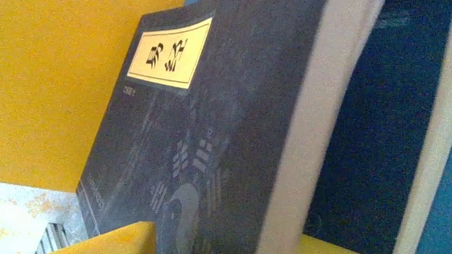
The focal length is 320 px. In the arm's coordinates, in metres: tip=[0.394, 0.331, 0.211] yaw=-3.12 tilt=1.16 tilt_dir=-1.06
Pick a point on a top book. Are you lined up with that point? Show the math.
Top book: pixel (214, 112)
Going straight down, the gripper lands at: (202, 236)
Error right in the image: about 0.015 m
Error up in the image: about 0.033 m
Image right, in the arm's axes = (cos(yaw), sin(yaw)) = (cos(-3.12), sin(-3.12)) = (-1.000, -0.022)
Image up, in the arm's axes = (-sin(yaw), cos(yaw)) = (0.022, -1.000)
Move = error right * image right + error up * image up = 0.015 * (-1.000, -0.022) + 0.033 * (0.022, -1.000) = (-0.014, -0.033) m
Target = tip + move = (0.394, 0.331) + (-0.014, -0.033) = (0.380, 0.298) m
Distance to move = sqrt((-0.014)^2 + (-0.033)^2) = 0.036 m
Lined up (within 0.02 m)? 0.036 >= 0.02, so no
